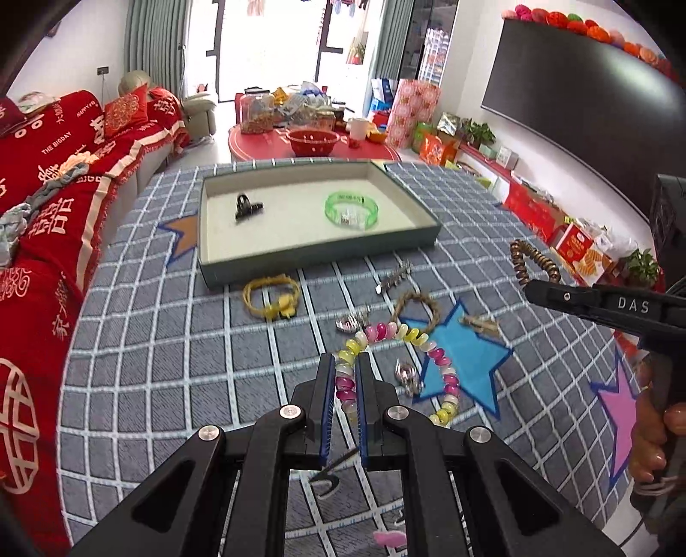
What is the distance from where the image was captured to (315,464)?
0.206ft

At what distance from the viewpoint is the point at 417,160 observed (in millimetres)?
2215

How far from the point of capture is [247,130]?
0.963 meters

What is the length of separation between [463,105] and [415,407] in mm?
2970

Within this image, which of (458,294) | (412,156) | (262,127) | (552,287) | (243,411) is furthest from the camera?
(412,156)

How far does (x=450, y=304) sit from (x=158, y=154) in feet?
6.328

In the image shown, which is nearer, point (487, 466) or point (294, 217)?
point (487, 466)

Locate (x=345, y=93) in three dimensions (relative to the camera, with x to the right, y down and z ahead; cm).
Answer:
(-1.4, -336.6, 351.9)

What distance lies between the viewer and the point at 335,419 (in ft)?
0.594

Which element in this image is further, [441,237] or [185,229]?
[441,237]

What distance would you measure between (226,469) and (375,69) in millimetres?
3666

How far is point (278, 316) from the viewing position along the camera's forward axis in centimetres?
23.4

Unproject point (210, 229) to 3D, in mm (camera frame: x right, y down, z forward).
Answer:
(-174, -82, 301)

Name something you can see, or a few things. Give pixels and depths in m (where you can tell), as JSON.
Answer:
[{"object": "shallow green-walled tray", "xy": [317, 252], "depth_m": 0.266}, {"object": "yellow hair tie", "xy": [272, 297]}, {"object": "silver pendant", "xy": [351, 323], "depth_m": 0.238}, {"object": "black clip", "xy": [246, 206], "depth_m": 0.314}, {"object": "silver hair clip", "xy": [394, 276], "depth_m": 0.282}, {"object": "braided brown ring", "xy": [413, 309]}]

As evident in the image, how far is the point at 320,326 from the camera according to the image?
0.234 meters

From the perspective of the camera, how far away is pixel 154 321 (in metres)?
0.207

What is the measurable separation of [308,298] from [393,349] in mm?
93

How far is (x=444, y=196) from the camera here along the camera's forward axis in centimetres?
46.3
